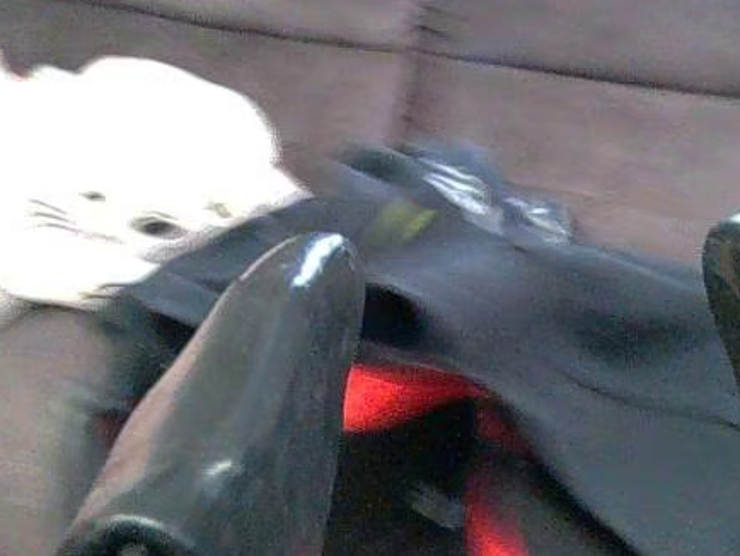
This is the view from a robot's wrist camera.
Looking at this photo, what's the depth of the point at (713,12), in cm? About 90.6 centimeters.
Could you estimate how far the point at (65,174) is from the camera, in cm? The camera is 76.1 centimeters from the point at (65,174).
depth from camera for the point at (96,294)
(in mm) Close to 792 millimeters.
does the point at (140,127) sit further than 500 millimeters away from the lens Yes
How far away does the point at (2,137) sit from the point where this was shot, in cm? Maybe 87.5 centimeters.
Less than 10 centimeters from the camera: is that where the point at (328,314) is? Yes
